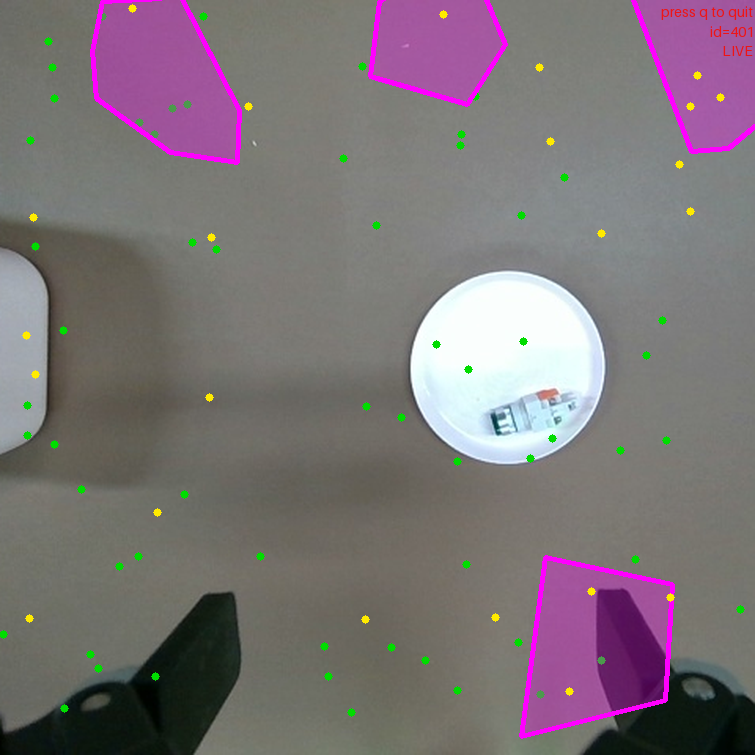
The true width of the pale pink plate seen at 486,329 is 0.187 meters.
